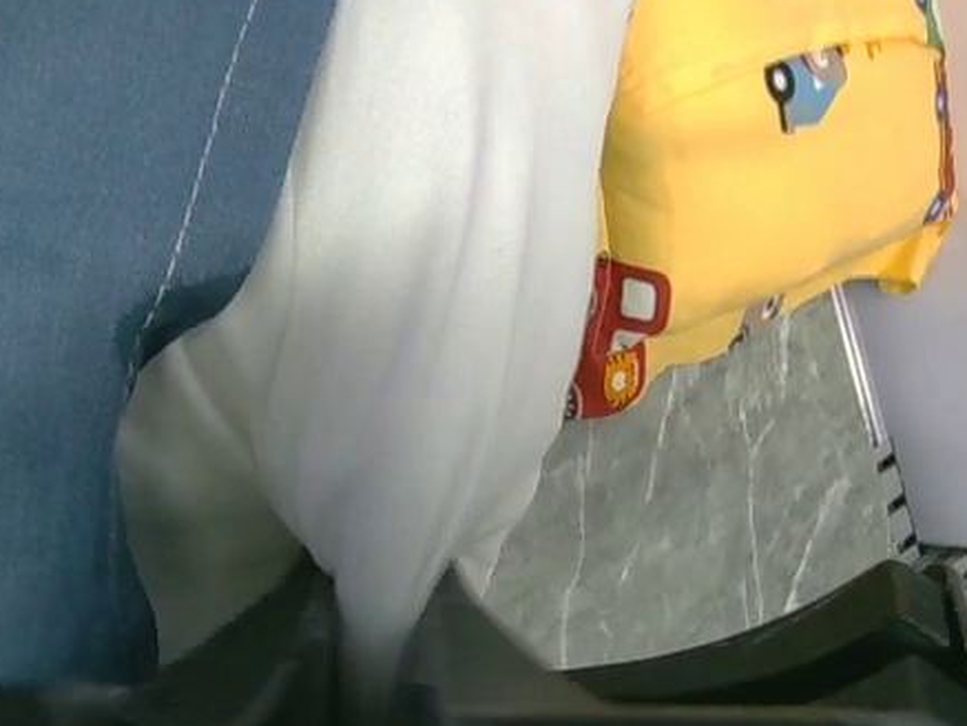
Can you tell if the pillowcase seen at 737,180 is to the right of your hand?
yes

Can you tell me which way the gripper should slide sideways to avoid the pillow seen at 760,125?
left

